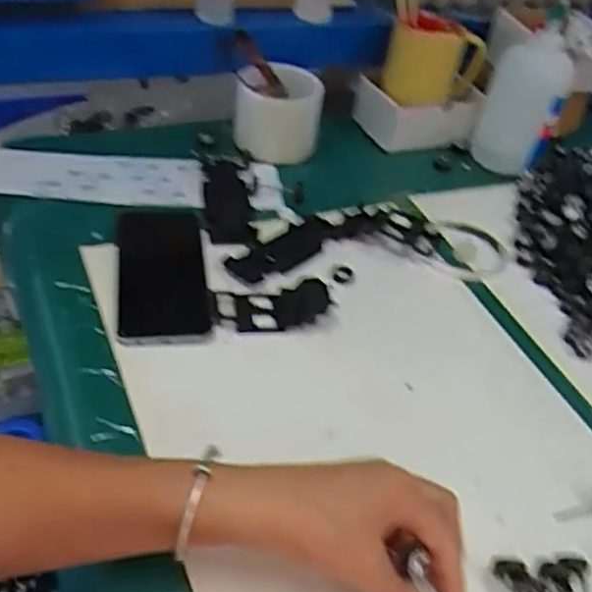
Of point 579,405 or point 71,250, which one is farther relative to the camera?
point 71,250

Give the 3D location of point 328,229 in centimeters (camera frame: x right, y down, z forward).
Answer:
(3.0, -6.2, 63.6)

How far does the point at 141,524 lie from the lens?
1.092 ft

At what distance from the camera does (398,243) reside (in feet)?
2.036

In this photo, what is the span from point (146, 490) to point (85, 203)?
1.225ft

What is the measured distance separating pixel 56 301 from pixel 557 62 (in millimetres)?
557

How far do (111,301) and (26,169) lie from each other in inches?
5.80

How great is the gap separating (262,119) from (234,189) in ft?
0.275

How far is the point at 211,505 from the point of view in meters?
0.333

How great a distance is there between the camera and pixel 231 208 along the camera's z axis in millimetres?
641

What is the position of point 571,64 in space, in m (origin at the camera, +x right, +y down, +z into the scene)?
(0.289, -0.242, 0.720)

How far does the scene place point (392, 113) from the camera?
74.1 centimetres

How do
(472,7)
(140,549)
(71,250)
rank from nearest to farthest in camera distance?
(140,549)
(71,250)
(472,7)

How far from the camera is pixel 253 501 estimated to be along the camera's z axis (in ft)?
1.103

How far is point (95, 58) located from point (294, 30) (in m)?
0.216

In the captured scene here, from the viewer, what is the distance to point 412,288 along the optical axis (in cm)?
59.1

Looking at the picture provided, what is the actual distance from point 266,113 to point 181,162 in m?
0.101

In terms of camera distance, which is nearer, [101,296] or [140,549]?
[140,549]

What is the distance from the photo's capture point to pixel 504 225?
27.41 inches

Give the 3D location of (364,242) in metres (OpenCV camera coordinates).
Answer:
(0.064, -0.049, 0.627)

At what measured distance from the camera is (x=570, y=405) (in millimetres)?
519

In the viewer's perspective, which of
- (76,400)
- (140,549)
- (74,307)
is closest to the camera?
(140,549)

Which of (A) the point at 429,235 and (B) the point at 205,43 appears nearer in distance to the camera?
(A) the point at 429,235
